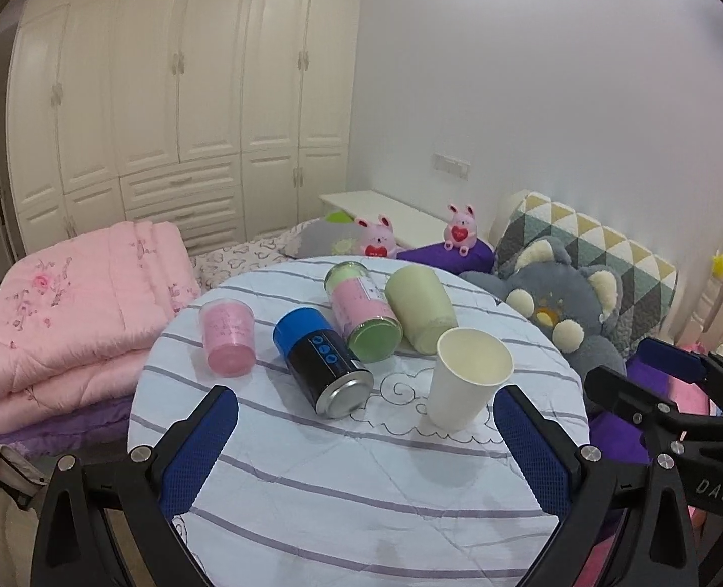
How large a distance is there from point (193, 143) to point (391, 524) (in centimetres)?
195.4

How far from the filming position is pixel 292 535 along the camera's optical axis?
17.8 cm

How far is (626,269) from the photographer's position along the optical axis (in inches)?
27.30

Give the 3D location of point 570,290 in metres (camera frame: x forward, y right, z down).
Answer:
(0.736, 0.593, -0.010)

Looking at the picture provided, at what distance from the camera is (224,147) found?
160.4 centimetres

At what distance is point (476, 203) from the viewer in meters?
1.347

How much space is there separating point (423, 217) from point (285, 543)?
1.605m

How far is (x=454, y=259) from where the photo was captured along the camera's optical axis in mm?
953

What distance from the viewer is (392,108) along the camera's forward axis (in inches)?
62.95

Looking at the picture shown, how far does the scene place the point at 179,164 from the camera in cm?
148.9

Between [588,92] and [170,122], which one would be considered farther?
[170,122]

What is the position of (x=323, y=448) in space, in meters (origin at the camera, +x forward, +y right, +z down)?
(0.254, -0.034, 0.140)

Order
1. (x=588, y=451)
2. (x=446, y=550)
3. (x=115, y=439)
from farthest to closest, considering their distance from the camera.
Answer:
(x=115, y=439)
(x=446, y=550)
(x=588, y=451)

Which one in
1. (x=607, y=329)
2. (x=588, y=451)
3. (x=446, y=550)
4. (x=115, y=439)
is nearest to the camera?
(x=588, y=451)

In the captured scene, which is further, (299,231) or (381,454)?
(299,231)

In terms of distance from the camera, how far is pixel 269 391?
0.304 m

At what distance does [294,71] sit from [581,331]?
2021mm

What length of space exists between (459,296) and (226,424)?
452 millimetres

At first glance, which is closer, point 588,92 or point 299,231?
point 588,92

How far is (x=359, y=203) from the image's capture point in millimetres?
1713

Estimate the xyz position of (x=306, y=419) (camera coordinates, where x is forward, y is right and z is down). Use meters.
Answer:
(0.281, -0.054, 0.122)

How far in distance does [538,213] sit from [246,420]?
1086 mm

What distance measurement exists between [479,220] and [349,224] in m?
0.614
